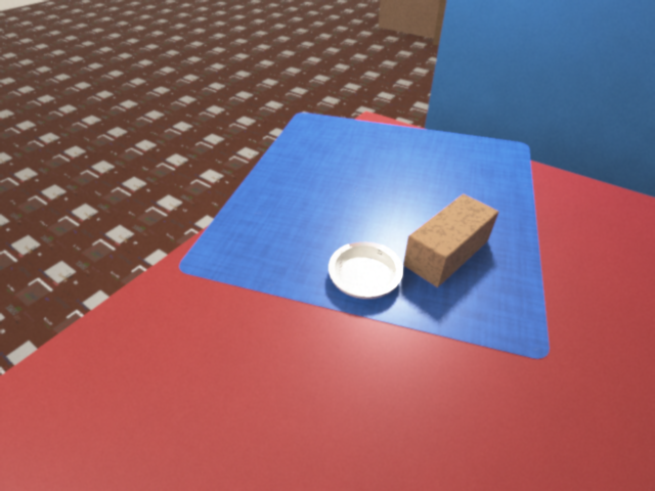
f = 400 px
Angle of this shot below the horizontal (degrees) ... 44 degrees
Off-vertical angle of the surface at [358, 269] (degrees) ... 90 degrees
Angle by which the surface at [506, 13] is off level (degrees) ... 90 degrees
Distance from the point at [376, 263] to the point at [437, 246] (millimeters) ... 54 mm
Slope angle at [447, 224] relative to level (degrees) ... 0 degrees
